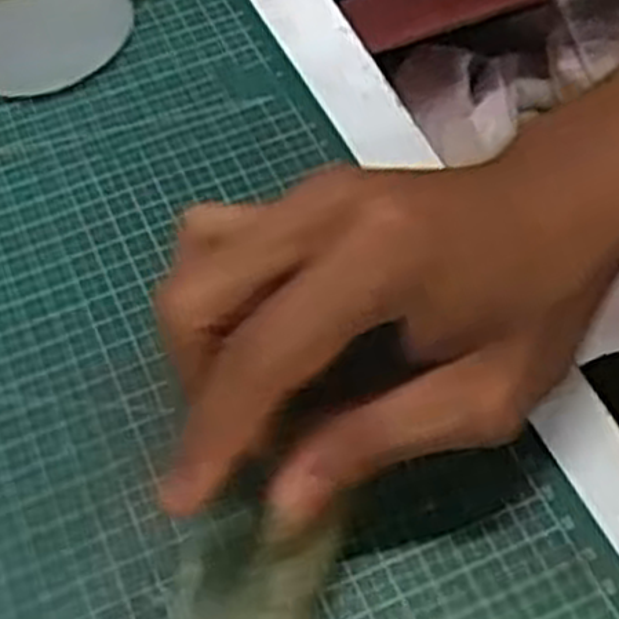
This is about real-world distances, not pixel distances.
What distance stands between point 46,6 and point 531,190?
0.196 m

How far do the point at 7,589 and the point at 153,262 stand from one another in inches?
4.64

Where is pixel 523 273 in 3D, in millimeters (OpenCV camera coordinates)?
(53, -9, 279)

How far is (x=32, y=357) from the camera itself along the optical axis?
0.352 meters

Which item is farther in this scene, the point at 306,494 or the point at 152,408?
the point at 152,408

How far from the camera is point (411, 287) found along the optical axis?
0.268 meters

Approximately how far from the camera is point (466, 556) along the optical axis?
0.316 metres

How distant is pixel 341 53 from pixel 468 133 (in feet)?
2.509

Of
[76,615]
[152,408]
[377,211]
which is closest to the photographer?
[377,211]

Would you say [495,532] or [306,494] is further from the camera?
[495,532]

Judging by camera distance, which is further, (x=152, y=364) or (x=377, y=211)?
(x=152, y=364)

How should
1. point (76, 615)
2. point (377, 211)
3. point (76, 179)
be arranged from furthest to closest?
point (76, 179) → point (76, 615) → point (377, 211)

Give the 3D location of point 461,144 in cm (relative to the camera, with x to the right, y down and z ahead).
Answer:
(16.1, -17.6, 116.9)

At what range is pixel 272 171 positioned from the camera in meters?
0.393

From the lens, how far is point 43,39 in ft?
1.312

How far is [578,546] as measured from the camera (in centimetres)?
31.6

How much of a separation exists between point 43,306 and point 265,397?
0.417ft

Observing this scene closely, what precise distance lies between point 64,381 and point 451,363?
0.131 meters

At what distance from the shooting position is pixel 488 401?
0.281 metres

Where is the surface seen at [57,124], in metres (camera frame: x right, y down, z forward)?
(-0.096, -0.071, 0.410)

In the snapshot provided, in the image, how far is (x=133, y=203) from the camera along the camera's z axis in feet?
1.268

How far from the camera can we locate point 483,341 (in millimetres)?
281
